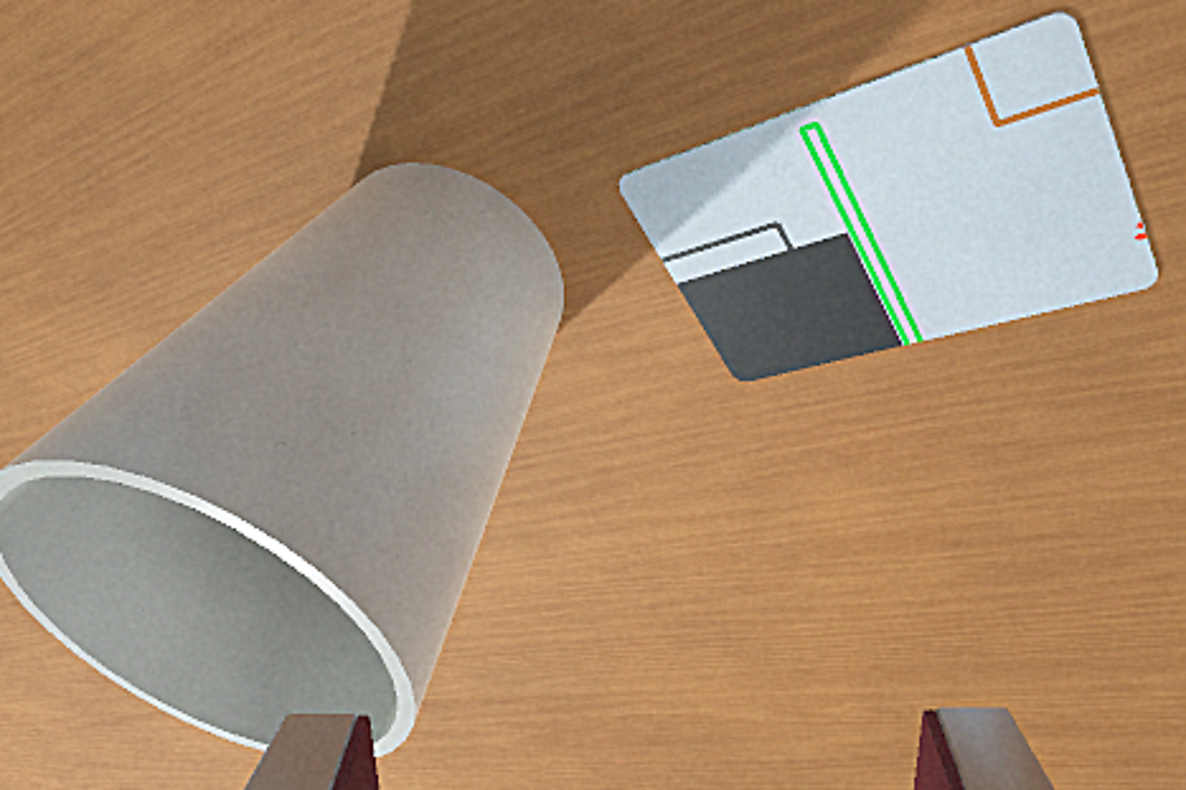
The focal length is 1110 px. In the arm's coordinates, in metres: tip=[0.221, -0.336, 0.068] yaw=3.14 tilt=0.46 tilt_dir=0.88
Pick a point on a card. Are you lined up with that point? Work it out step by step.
Card: at (902, 207)
Where the gripper would land: (816, 260)
Error right in the picture ≈ 0.015 m
Error up in the picture ≈ 0.015 m
Picture right, in the arm's axes = (cos(yaw), sin(yaw)) = (cos(3.14), sin(3.14)) = (-1.000, 0.002)
Picture up, in the arm's axes = (-sin(yaw), cos(yaw)) = (-0.002, -1.000)
Move = error right × picture right + error up × picture up = 0.015 × (-1.000, 0.002) + 0.015 × (-0.002, -1.000) = (-0.015, -0.015) m
Goal = tip + move = (0.221, -0.336) + (-0.015, -0.015) = (0.206, -0.351) m
Length of the move = √((-0.015)² + (-0.015)²) = 0.021 m
Lined up (within 0.02 m)? 0.021 ≥ 0.02, so no
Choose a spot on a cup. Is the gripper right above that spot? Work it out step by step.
Cup: at (300, 450)
Where the gripper would land: (816, 260)
Error right in the picture ≈ -0.061 m
Error up in the picture ≈ 0.012 m, ignoring height (the point only appears below the landing spot because of the viewpoint)
Picture right, in the arm's axes = (cos(yaw), sin(yaw)) = (cos(3.14), sin(3.14)) = (-1.000, 0.002)
Picture up, in the arm's axes = (-sin(yaw), cos(yaw)) = (-0.002, -1.000)
Move = error right × picture right + error up × picture up = -0.061 × (-1.000, 0.002) + 0.012 × (-0.002, -1.000) = (0.061, -0.012) m
Goal = tip + move = (0.221, -0.336) + (0.061, -0.012) = (0.282, -0.348) m
Length of the move = √(0.061² + (-0.012)²) = 0.062 m
Lined up (within 0.02 m)? 0.062 ≥ 0.02, so no
